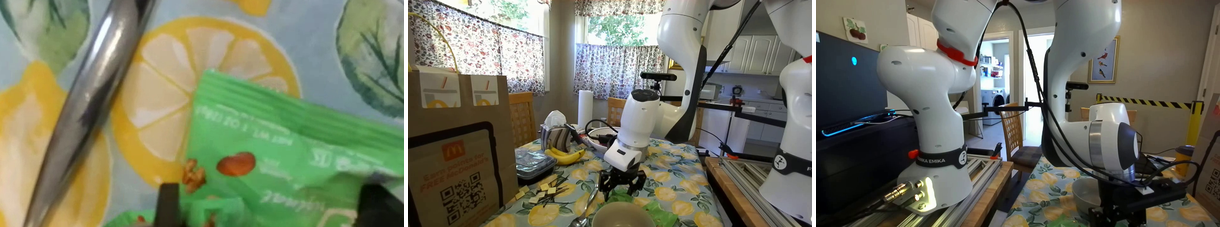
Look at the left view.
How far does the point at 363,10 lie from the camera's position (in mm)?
173

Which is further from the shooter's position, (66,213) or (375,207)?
(66,213)

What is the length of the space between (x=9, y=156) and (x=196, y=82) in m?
0.08

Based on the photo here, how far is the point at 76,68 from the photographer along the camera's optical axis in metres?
0.18

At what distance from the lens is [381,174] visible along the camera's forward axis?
0.15m

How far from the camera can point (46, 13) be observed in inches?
6.94

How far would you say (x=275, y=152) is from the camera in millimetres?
158

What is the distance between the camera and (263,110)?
161mm

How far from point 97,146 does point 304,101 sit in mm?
85

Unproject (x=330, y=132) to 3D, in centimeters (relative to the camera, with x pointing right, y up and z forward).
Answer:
(4.6, -0.7, 15.9)

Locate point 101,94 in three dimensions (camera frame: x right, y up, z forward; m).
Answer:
(-0.040, 0.007, 0.172)

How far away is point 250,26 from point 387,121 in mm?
66

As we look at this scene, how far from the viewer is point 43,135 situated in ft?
0.59

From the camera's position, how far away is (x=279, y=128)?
160 millimetres

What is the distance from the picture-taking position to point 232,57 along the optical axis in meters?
0.17

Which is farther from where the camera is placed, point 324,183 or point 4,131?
point 4,131

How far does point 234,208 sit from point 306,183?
0.091ft

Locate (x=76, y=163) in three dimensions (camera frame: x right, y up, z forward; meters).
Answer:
(-0.051, -0.020, 0.174)

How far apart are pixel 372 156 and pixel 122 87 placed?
0.325 feet

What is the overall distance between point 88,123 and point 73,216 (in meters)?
0.04

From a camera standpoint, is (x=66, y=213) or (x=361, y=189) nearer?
(x=361, y=189)
